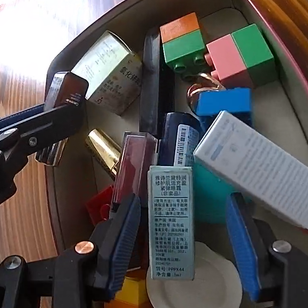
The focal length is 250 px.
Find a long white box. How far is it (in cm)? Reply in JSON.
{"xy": [268, 173], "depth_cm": 10.1}
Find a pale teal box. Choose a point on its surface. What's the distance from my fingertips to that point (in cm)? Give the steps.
Where the fingertips would meet: pixel (184, 205), depth ≈ 12.9 cm
Pale teal box: pixel (172, 220), depth ≈ 12.5 cm
Forward = object depth − fingertip depth = 12.5 − 12.9 = -0.4 cm
Right of the fingertips ≈ -0.7 cm
Down from the fingertips ≈ 0.7 cm
Distance = √(forward² + right² + down²) = √((-0.4)² + (-0.7)² + 0.7²) = 1.1 cm
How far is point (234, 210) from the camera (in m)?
0.103
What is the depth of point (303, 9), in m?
0.172
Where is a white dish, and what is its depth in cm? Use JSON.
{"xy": [199, 297], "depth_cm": 13.3}
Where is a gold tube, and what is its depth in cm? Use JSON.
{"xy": [104, 147], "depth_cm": 19.3}
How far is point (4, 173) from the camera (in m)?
0.079
